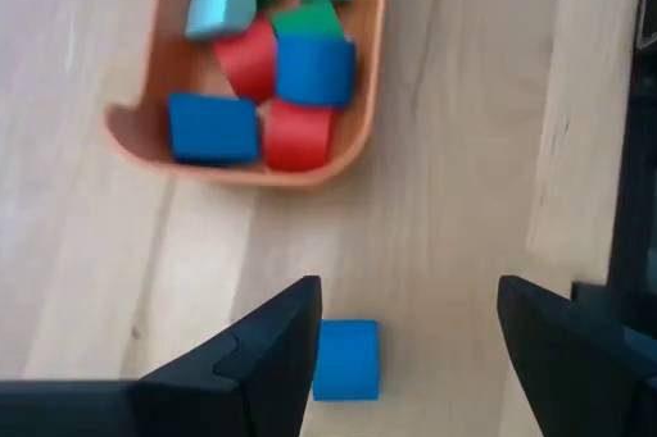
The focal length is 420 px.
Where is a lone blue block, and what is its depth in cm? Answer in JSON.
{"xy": [345, 358], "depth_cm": 19.0}
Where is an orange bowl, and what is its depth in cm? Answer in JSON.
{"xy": [340, 164], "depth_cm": 16.3}
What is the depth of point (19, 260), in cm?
20.7
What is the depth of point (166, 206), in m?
0.214
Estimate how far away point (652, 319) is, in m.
0.218
